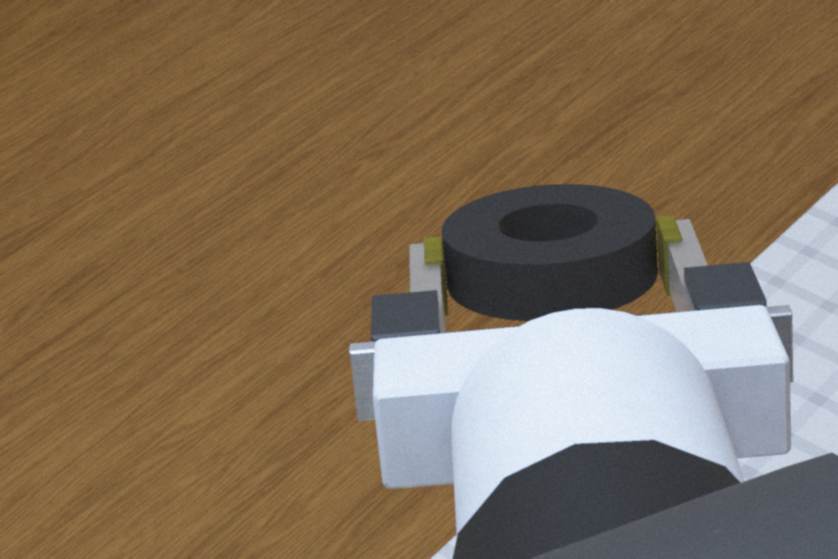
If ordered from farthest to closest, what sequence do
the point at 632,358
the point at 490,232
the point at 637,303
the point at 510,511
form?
the point at 637,303 → the point at 490,232 → the point at 632,358 → the point at 510,511

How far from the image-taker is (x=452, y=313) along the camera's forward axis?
2.090 m

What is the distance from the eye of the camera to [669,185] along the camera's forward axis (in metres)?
2.252

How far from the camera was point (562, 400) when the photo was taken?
0.432 meters

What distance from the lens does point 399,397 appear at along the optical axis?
48.8 centimetres

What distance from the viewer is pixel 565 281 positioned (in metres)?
0.570

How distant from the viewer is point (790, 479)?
35.8 cm

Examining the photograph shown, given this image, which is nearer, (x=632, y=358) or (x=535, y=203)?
(x=632, y=358)

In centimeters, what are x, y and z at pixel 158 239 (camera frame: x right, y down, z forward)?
(-30.5, -4.6, 220.4)

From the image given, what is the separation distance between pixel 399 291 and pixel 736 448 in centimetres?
163.0

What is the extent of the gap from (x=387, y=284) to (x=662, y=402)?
5.580 ft

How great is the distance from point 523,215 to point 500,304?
4.6 cm

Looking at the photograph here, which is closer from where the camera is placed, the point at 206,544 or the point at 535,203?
the point at 535,203

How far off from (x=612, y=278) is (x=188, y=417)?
4.727 feet

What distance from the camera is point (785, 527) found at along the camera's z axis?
339mm

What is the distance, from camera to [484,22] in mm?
2536

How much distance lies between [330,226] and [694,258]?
65.33 inches

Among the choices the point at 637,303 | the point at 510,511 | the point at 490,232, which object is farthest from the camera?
the point at 637,303

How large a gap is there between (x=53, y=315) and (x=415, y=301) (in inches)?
63.59

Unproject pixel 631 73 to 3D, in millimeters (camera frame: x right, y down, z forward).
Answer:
(274, -265, 2432)

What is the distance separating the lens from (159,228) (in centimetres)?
222.0

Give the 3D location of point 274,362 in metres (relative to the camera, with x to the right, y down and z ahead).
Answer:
(-0.156, 0.090, 2.037)

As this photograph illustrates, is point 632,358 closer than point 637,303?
Yes
